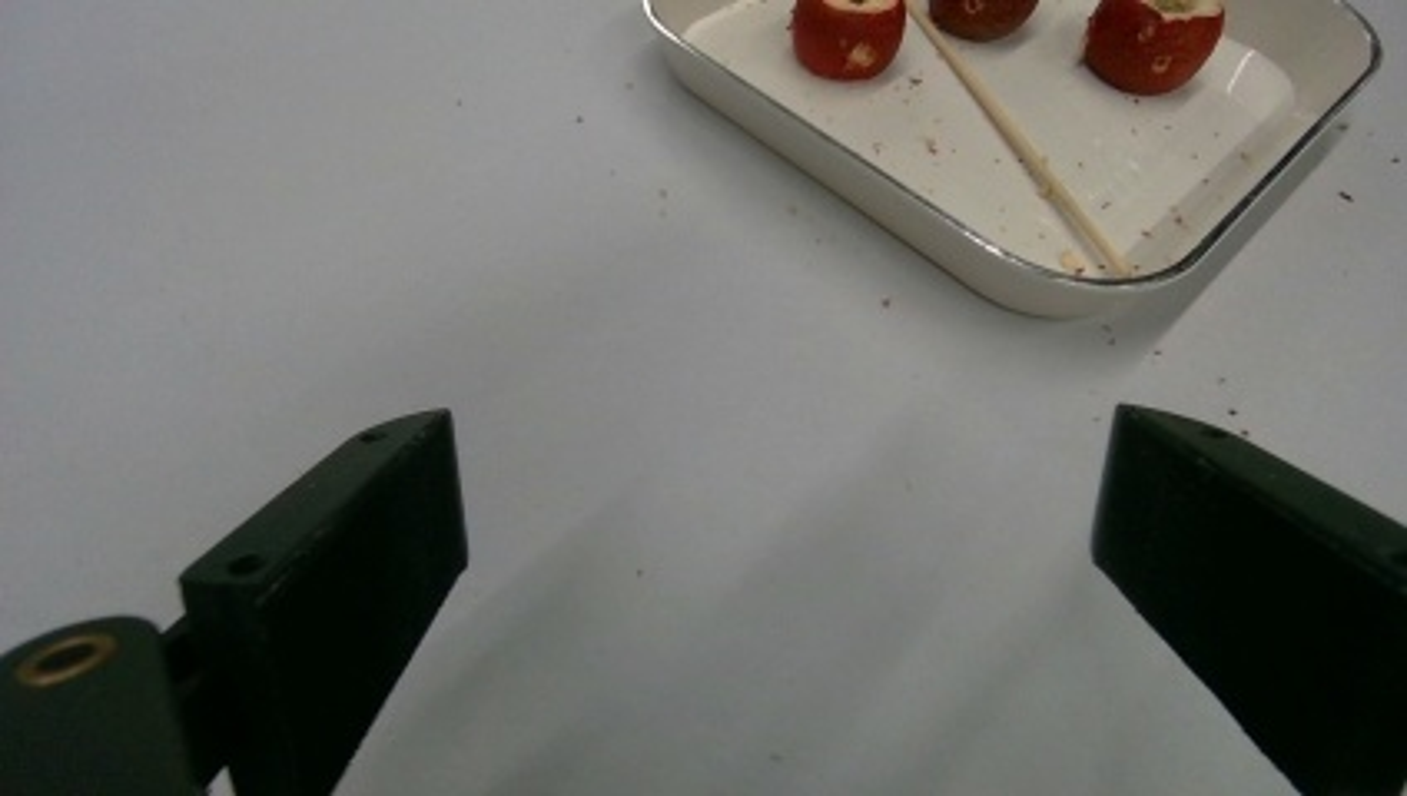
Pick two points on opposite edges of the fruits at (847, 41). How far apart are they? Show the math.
Physical size ≈ 2.7 cm
Opposite edges: (794, 41), (900, 41)
Apparent size = 900 - 794 = 106 px
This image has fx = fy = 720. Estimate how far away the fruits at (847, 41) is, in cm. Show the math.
Distance = focal length · physical size / apparent size = 720 · 2.7 / 106 = 18.3 cm
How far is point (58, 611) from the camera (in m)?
0.116
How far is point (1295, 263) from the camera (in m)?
0.165
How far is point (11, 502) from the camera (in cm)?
12.6
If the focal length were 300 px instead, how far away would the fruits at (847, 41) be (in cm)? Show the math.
Distance = focal length · physical size / apparent size = 300 · 2.7 / 106 = 7.6 cm
